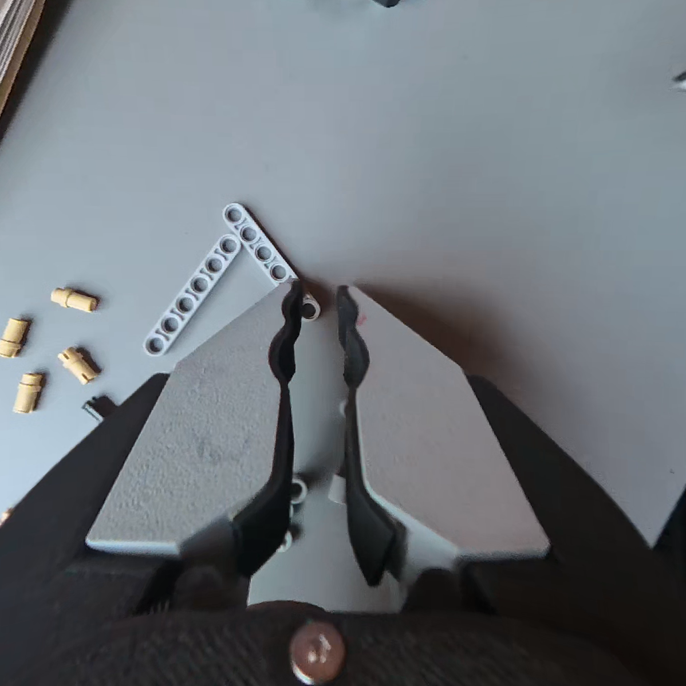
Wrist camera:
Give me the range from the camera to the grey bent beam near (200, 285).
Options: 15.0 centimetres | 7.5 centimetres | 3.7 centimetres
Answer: 15.0 centimetres
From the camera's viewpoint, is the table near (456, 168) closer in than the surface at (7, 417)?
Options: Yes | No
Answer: No
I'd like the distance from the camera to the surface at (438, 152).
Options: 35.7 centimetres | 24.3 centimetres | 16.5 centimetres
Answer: 16.5 centimetres
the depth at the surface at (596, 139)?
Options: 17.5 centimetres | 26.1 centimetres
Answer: 17.5 centimetres
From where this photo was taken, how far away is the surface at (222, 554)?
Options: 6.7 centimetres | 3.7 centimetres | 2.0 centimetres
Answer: 6.7 centimetres
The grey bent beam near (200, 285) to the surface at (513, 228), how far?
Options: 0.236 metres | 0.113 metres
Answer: 0.113 metres
